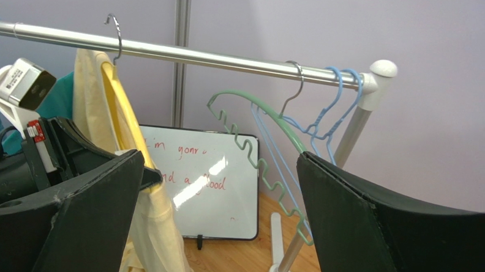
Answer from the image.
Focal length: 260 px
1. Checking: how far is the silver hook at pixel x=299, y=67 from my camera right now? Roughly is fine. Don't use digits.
Thirty-three centimetres
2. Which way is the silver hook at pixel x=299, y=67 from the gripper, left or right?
Right
